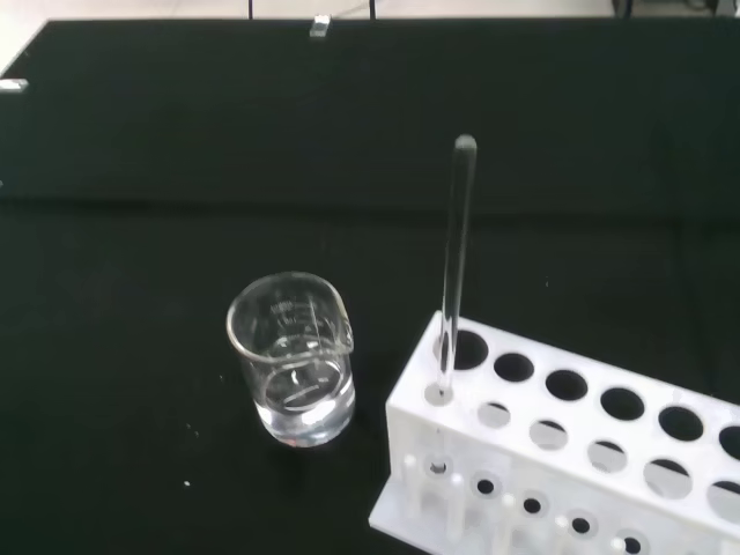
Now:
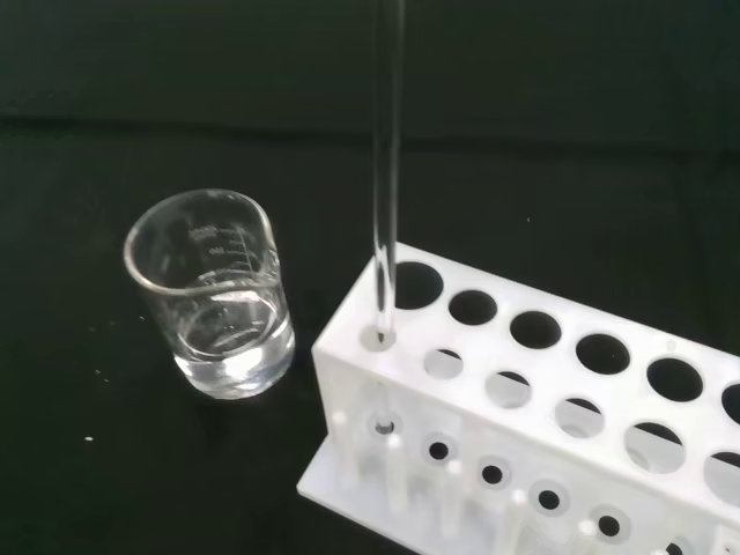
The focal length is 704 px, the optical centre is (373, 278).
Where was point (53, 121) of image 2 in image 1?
[126, 204]
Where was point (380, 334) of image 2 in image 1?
[441, 391]
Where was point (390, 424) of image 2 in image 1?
[443, 465]
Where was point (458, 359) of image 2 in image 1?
[505, 410]
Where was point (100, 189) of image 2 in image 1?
[174, 264]
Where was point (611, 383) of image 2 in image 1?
[630, 427]
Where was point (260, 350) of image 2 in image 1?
[330, 405]
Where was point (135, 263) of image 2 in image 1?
[234, 332]
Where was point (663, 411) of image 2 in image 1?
[673, 449]
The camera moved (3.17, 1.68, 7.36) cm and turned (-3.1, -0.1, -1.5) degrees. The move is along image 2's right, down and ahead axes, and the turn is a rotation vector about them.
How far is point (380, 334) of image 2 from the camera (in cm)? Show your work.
Match in image 1: (441, 391)
Lens distortion: small
Without the rotation = (441, 391) rotated by (3.1, 0.1, 1.5) degrees = (439, 354)
Shift in x = 439 - 380 = 59 px
Pixels from centre = 439 - 373 = 66 px
Depth = (focal length * move right - pixels from centre * move ahead) / shift = (704 * 3.17 - 66 * 7.36) / 59 = (2231.68 - 485.76) / 59 = 1745.92 / 59 = 29.6 cm
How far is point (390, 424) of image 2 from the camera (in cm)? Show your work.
Match in image 1: (443, 465)
Lens distortion: small
Without the rotation = (443, 465) rotated by (3.1, 0.1, 1.5) degrees = (439, 427)
Shift in x = 439 - 390 = 49 px
Pixels from centre = 439 - 373 = 66 px
Depth = (focal length * move right - pixels from centre * move ahead) / shift = (704 * 3.17 - 66 * 7.36) / 49 = (2231.68 - 485.76) / 49 = 1745.92 / 49 = 35.6 cm
